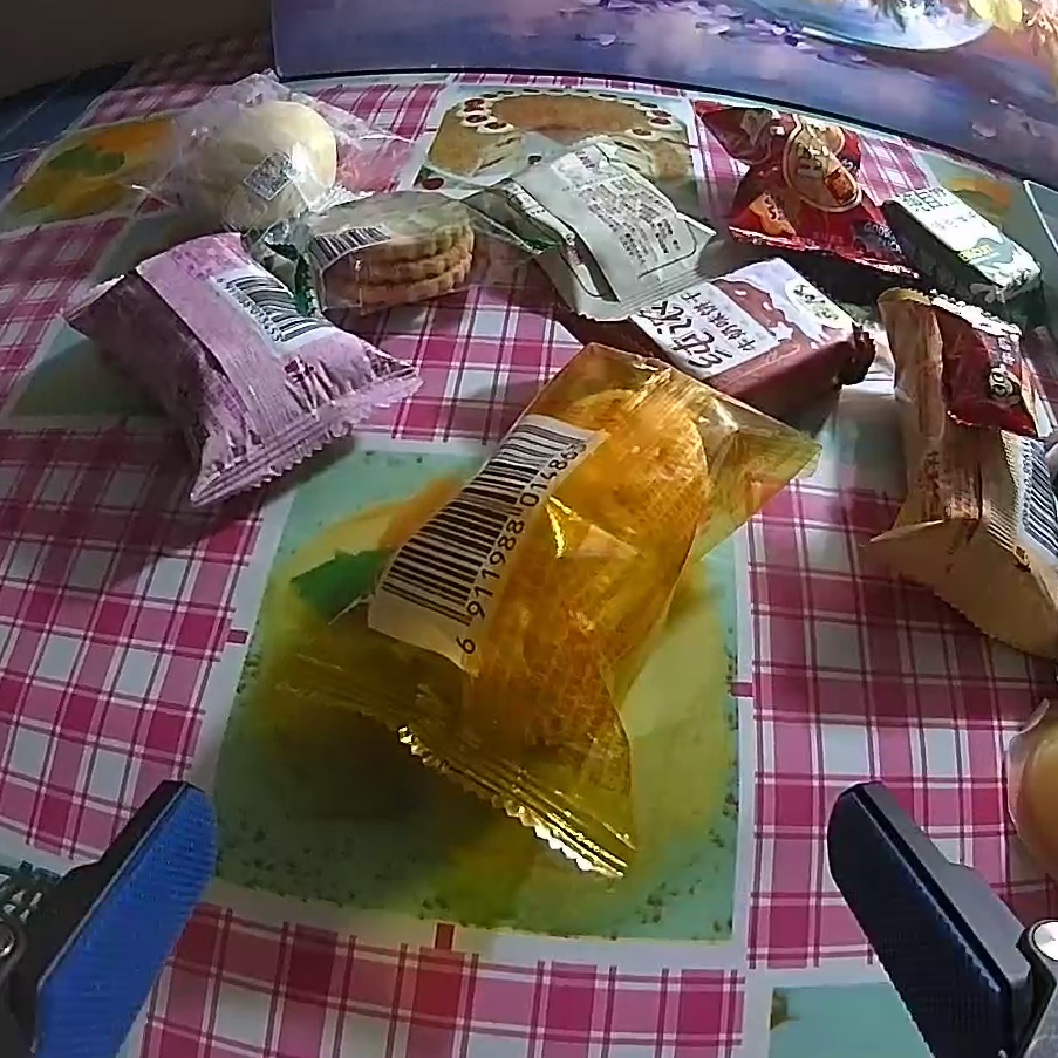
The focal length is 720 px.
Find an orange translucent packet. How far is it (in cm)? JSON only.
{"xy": [512, 614], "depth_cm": 12.0}
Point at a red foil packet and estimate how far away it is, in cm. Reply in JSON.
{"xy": [799, 196], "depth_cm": 21.2}
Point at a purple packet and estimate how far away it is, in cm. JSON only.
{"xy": [259, 381], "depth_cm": 16.3}
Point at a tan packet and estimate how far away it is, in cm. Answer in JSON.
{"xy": [975, 530], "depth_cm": 14.3}
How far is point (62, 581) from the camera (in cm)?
16.9
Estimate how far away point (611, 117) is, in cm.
28.4
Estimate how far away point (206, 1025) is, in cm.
11.8
